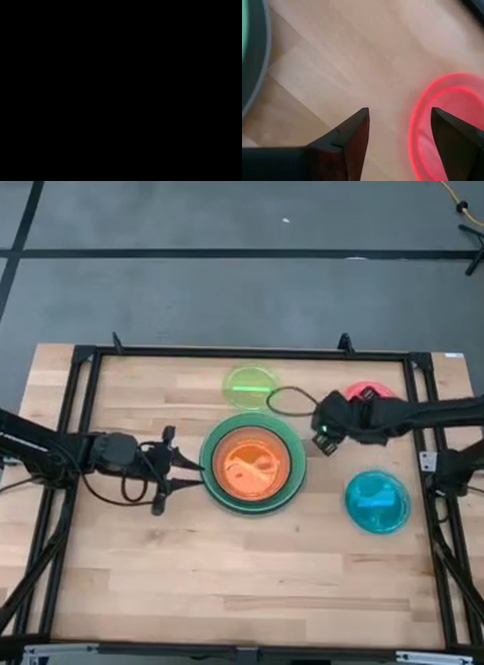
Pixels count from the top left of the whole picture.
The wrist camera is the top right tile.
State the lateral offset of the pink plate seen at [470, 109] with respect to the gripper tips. right: 10.2cm
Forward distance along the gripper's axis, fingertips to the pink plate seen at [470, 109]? about 9.6cm
